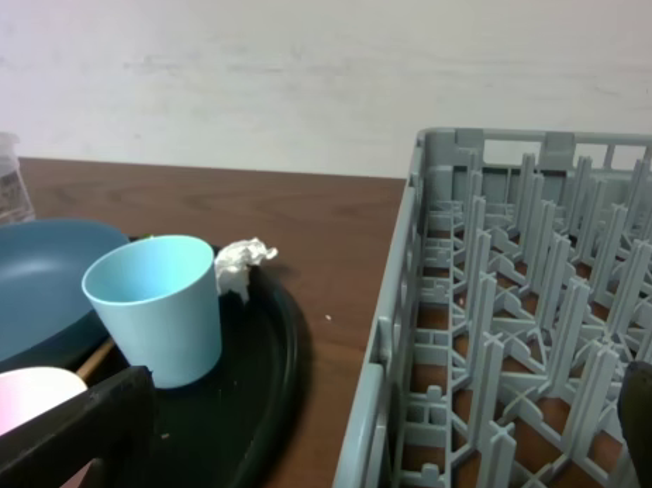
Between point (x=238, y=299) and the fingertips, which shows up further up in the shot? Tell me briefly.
Point (x=238, y=299) is further up in the shot.
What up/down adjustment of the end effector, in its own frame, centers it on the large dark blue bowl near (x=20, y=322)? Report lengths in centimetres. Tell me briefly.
It's 14.3 centimeters down.
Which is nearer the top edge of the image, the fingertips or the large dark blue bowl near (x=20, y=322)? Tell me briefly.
The large dark blue bowl near (x=20, y=322) is nearer the top of the image than the fingertips.
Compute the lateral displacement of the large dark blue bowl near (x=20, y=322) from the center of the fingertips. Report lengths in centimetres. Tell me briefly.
It's 29.7 centimeters to the left.
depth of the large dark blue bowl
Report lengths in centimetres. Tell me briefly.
36.4 centimeters from the camera.
